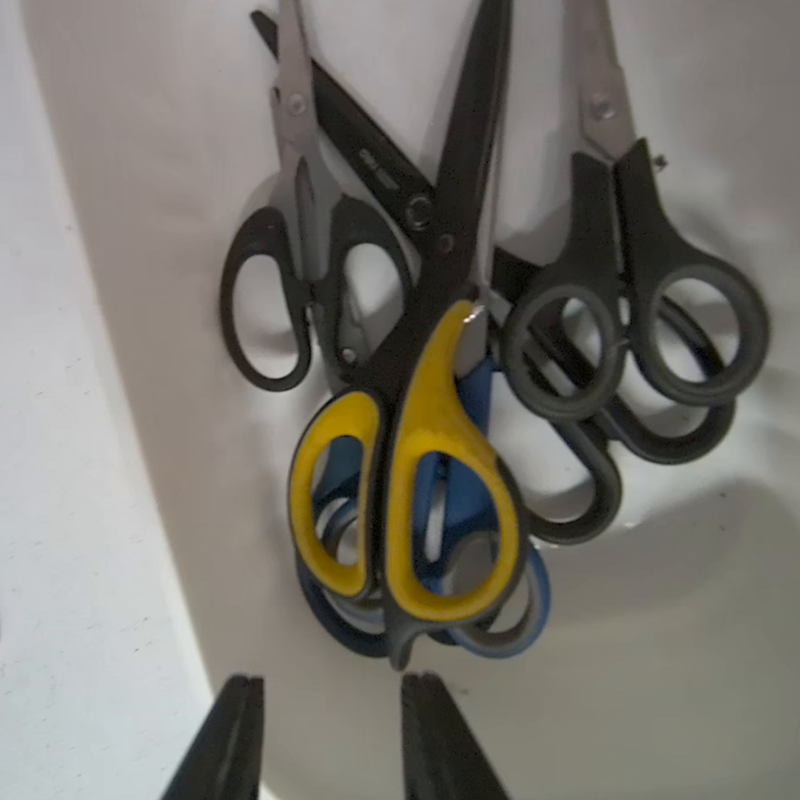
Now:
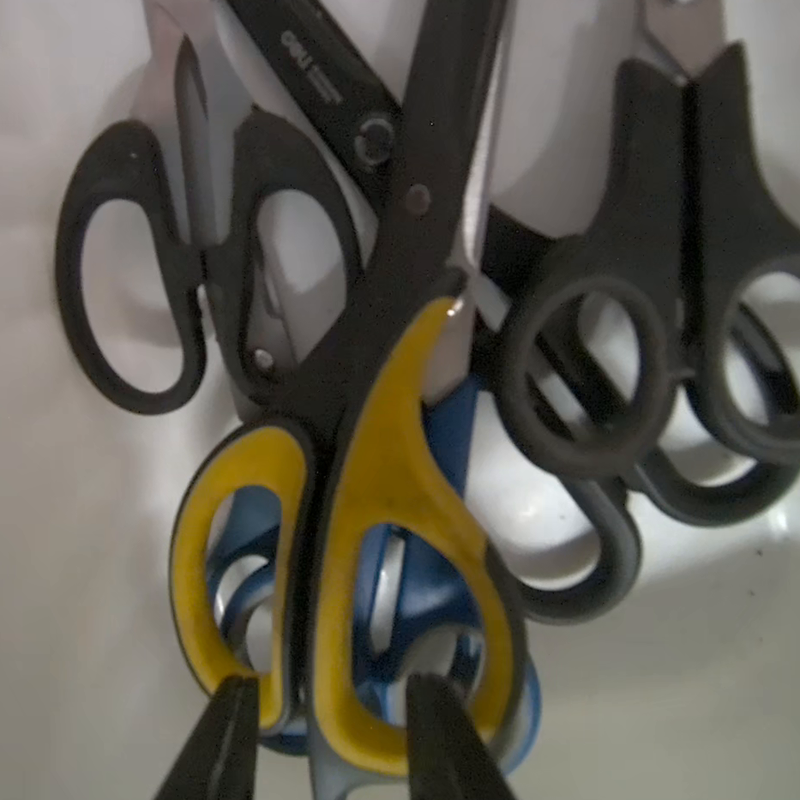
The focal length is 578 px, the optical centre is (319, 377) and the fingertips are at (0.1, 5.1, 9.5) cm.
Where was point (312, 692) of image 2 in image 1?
[385, 571]
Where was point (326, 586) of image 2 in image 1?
[393, 496]
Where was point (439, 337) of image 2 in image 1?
[464, 331]
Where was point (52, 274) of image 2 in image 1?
[217, 304]
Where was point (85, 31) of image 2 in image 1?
[241, 157]
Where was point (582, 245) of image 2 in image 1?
[554, 265]
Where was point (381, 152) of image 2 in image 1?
[423, 217]
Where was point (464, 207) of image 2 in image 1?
[476, 247]
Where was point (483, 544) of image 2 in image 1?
[495, 459]
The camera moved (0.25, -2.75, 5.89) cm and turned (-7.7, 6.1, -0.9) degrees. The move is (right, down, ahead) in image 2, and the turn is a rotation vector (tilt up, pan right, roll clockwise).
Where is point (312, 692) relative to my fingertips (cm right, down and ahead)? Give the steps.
In image 1: (385, 571)
Lens distortion: small
With the camera's turn undone = (385, 571) rotated by (7.7, -6.1, 0.9) degrees = (320, 487)
Parallax in y = 487 - 692 = -205 px
Pixels from centre = 487 - 377 = 110 px
Depth = (focal length * move down - pixels from centre * move ahead) / parallax = (578 * (-2.75) - 110 * 5.89) / (-205) = (-1589.5 - 647.9) / (-205) = -2237.4 / (-205) = 10.9 cm
Right of the camera: about -0.1 cm
Down from the camera: about 5.6 cm
From the fingertips = (right, down, depth) - fingertips = (-0.1, 5.6, 10.9) - (0.1, 5.1, 9.5) = (-0.2, 0.5, 1.4) cm
Between the fingers? maybe
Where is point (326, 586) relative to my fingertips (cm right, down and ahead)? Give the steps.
In image 1: (393, 496)
Lens distortion: small
With the camera's turn undone = (393, 496) rotated by (7.7, -6.1, 0.9) degrees = (329, 417)
Parallax in y = 417 - 586 = -169 px
Pixels from centre = 417 - 377 = 40 px
Depth = (focal length * move down - pixels from centre * move ahead) / parallax = (578 * (-2.75) - 40 * 5.89) / (-169) = (-1589.5 - 235.6) / (-169) = -1825.1 / (-169) = 10.8 cm
Right of the camera: about 0.1 cm
Down from the camera: about 3.6 cm
From the fingertips = (right, down, depth) - fingertips = (0.1, 3.6, 10.8) - (0.1, 5.1, 9.5) = (0.0, -1.5, 1.3) cm
Between the fingers? no
